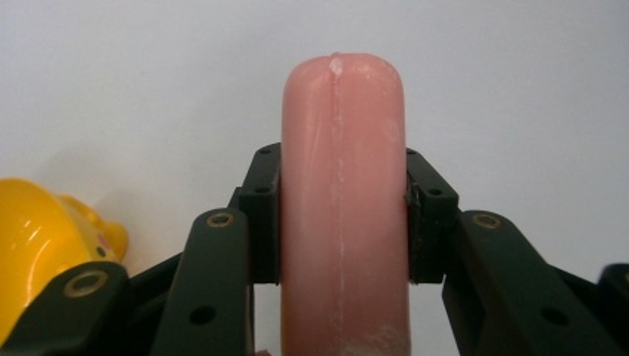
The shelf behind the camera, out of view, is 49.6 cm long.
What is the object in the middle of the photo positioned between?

It is between the two dark jaws of the gripper.

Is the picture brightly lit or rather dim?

It is rather dim, with soft, even light and a greyish look.

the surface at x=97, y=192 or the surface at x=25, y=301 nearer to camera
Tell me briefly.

The surface at x=25, y=301.

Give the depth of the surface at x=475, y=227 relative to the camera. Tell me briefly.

About 7.2 centimetres from the camera.

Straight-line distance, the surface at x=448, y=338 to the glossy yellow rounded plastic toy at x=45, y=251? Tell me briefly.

The distance is about 22.9 centimetres.

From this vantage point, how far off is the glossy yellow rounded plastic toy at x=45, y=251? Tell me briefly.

Roughly 17.3 centimetres from the viewpoint.

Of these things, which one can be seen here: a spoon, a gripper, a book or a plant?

Gripper

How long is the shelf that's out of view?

The shelf is 49.6 cm long.

